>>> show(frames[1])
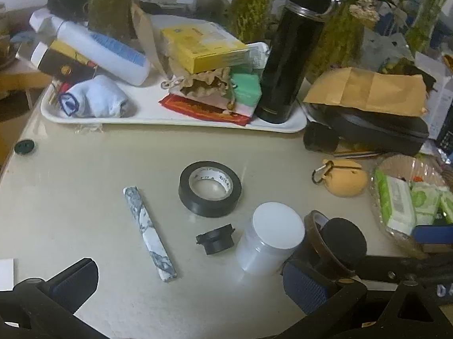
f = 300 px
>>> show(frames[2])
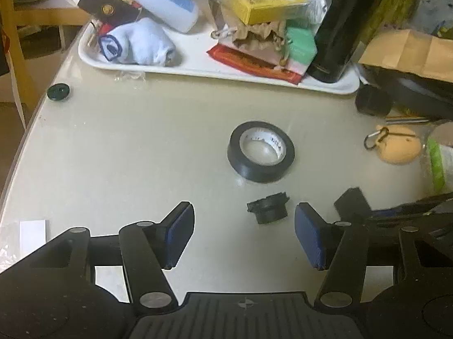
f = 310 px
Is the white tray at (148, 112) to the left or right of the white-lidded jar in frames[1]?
Left

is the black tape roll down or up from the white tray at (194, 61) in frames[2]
Down

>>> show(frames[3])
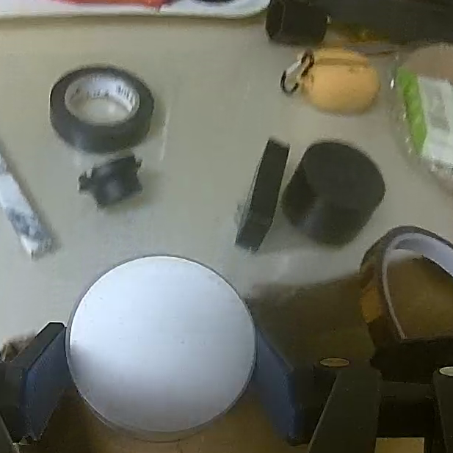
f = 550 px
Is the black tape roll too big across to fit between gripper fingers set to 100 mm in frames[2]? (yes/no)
No

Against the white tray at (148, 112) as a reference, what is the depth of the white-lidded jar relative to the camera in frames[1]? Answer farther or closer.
Closer

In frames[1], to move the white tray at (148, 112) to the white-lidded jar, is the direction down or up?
Down

